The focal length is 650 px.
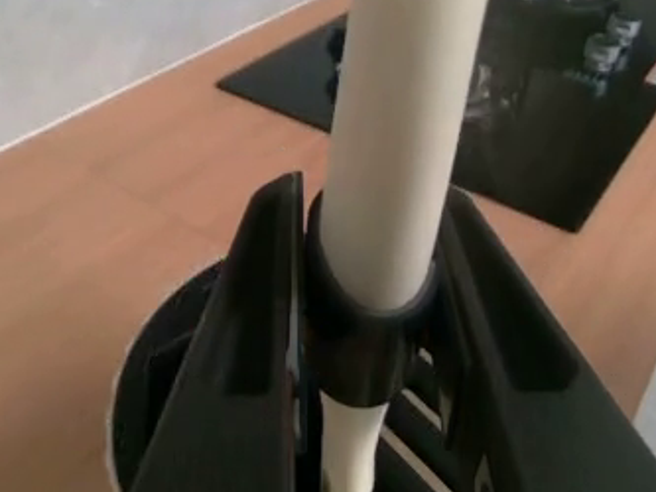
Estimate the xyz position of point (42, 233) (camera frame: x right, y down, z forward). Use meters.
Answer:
(-0.243, -0.011, 0.536)

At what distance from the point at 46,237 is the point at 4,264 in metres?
0.043

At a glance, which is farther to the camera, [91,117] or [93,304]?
[91,117]

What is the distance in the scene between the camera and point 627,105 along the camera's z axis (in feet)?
2.380

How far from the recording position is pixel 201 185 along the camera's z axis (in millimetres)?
607

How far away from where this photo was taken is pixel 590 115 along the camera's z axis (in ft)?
2.314

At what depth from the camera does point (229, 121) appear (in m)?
0.704

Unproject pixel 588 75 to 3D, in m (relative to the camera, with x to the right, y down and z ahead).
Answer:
(0.302, -0.199, 0.742)

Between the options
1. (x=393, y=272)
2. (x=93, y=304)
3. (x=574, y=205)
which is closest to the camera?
(x=393, y=272)

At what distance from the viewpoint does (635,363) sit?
18.31 inches

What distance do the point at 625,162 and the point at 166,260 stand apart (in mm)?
464

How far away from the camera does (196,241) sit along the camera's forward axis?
1.791 ft

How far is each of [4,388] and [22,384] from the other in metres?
0.011

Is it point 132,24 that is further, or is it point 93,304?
point 132,24

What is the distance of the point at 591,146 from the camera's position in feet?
2.184

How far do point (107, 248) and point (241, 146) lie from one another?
198mm

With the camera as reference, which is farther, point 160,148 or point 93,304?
point 160,148

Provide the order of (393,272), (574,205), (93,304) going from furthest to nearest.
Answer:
(574,205), (93,304), (393,272)

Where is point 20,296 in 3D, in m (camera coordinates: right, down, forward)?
(-0.234, 0.038, 0.480)

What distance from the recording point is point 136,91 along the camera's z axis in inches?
29.51

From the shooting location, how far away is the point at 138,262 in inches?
20.38

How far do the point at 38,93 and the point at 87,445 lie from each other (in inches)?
16.86

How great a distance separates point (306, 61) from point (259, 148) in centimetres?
20.4
